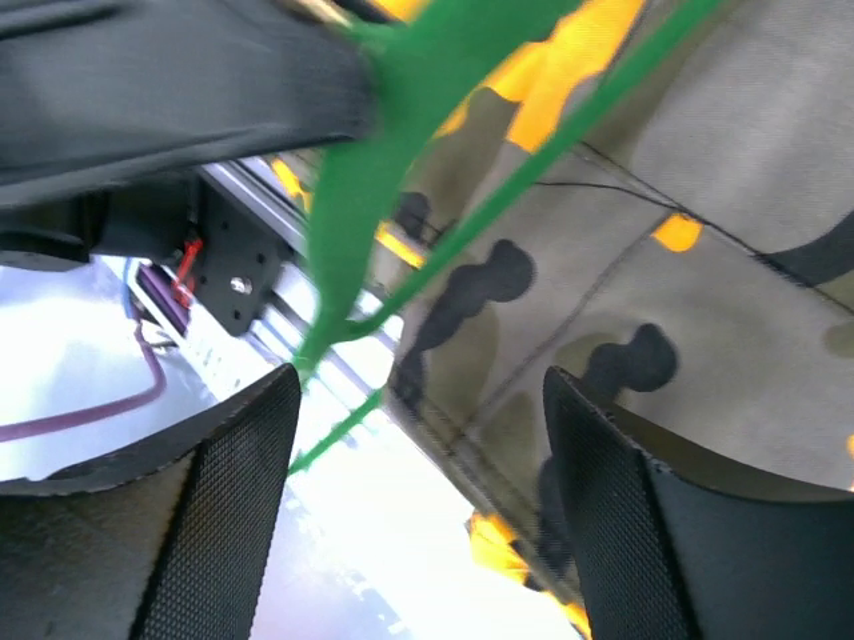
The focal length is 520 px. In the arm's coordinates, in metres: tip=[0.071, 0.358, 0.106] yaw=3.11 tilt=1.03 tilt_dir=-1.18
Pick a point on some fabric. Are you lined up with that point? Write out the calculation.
Fabric: at (674, 267)
Going straight down, the gripper lands at: (489, 373)
Gap right in the picture ≈ 0.059 m
Gap up in the picture ≈ 0.034 m
Picture right, in the arm's axes = (cos(yaw), sin(yaw)) = (cos(3.11), sin(3.11)) = (-1.000, 0.032)
Picture up, in the arm's axes = (-sin(yaw), cos(yaw)) = (-0.032, -1.000)
Move = gap right × picture right + gap up × picture up = 0.059 × (-1.000, 0.032) + 0.034 × (-0.032, -1.000) = (-0.060, -0.032) m
Target = tip + move = (0.071, 0.358) + (-0.060, -0.032) = (0.011, 0.326) m
Distance to move = √((-0.060)² + (-0.032)²) = 0.068 m
Lined up (within 0.02 m)? 0.068 ≥ 0.02, so no
